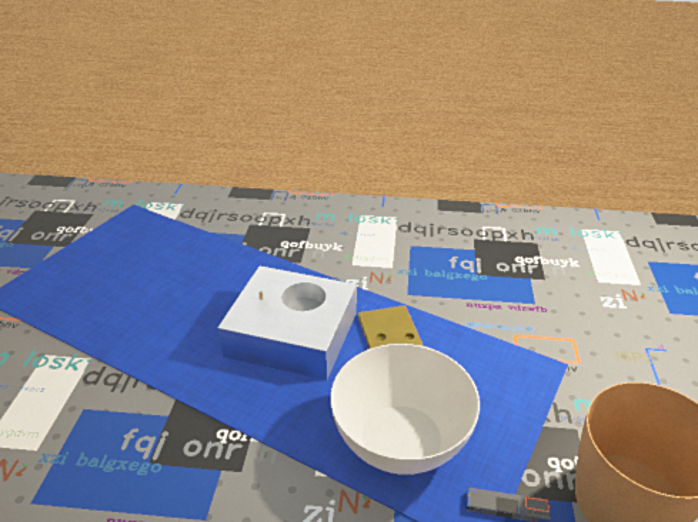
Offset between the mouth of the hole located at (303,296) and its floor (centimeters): 2.6
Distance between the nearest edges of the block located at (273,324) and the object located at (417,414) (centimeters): 4.3
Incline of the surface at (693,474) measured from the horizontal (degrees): 82
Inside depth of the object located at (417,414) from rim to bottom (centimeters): 6.4
